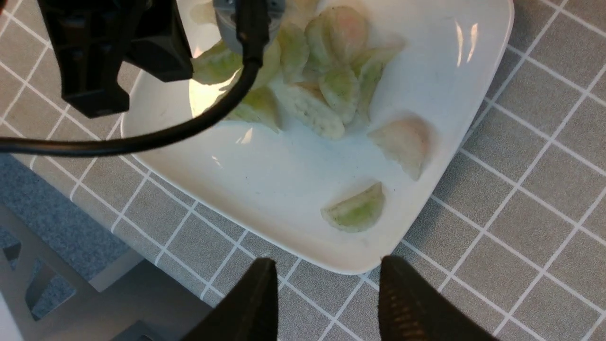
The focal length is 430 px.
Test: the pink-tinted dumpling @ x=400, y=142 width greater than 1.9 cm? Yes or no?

yes

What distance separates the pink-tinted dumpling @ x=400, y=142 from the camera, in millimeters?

Estimated at 304 mm.

